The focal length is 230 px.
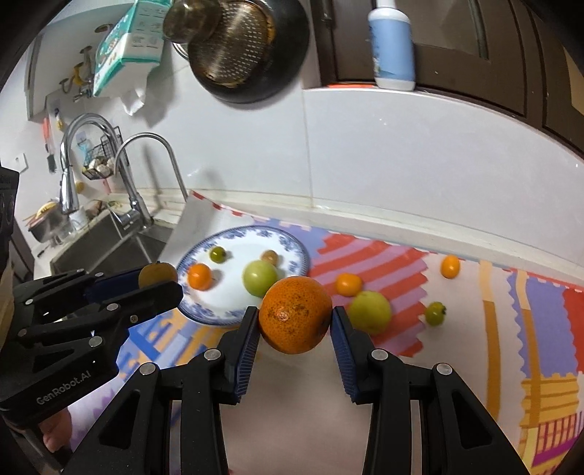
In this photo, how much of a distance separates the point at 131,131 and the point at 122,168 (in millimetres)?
152

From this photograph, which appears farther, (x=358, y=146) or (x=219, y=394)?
(x=358, y=146)

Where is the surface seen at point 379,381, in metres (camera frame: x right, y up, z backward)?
(0.030, -0.047, -0.067)

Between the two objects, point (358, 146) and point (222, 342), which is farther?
point (358, 146)

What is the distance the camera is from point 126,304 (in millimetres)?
92

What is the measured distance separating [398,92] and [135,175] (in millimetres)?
792

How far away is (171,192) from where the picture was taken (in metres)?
0.559

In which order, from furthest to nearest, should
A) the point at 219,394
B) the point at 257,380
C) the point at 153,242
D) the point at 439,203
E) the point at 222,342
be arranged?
1. the point at 153,242
2. the point at 439,203
3. the point at 257,380
4. the point at 222,342
5. the point at 219,394

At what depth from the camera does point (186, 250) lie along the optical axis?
0.401 m

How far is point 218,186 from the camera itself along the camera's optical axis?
466 mm

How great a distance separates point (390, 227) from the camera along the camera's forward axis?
1.096ft

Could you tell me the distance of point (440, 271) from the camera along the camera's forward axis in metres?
0.296

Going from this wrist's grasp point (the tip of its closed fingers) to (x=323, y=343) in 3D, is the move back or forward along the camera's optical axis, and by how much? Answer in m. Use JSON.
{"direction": "forward", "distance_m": 0.111}

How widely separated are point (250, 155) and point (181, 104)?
21.3 centimetres

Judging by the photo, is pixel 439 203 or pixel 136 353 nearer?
pixel 136 353

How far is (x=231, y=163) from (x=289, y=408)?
42.0cm

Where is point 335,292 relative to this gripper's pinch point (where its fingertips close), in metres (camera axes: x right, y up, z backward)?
(0.054, -0.018, -0.166)

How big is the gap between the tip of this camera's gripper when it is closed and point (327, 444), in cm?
14.6

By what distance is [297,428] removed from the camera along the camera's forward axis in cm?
16.6

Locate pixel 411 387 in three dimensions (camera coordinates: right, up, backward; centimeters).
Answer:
(4.2, -4.9, -6.2)

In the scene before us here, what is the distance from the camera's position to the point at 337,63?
0.883ft

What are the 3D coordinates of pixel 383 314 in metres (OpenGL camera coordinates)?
(0.094, -0.066, -0.219)

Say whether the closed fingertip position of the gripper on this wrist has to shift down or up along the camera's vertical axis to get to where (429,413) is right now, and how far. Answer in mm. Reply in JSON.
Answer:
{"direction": "down", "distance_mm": 19}

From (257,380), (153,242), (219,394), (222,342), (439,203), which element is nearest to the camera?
(219,394)

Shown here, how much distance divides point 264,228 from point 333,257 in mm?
141

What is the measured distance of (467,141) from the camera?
0.680ft

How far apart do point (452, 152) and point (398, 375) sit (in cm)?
30.1
